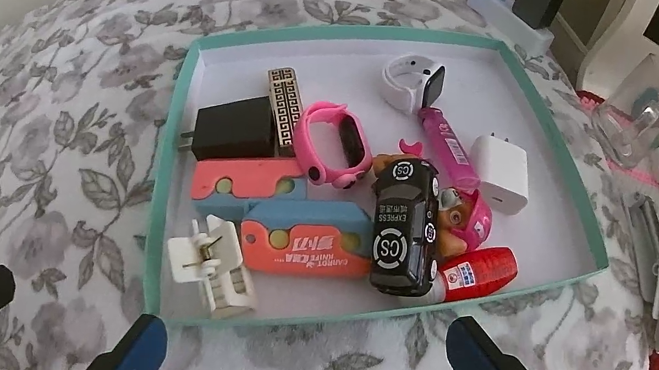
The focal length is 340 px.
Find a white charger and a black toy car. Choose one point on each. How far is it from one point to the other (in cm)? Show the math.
White charger: at (497, 161), depth ≈ 19.4 cm
Black toy car: at (406, 189), depth ≈ 16.4 cm
Difference across the image ≈ 7.9 cm
Depth difference = 19.4 - 16.4 = 3.0 cm
Distance = √(difference across the image² + depth difference²) = √(7.9² + 3.0²) = 8.5 cm
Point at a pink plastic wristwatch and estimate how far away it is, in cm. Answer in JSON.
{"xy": [353, 142], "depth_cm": 21.4}
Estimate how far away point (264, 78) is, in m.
0.27
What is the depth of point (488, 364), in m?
0.07
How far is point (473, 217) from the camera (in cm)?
16.6
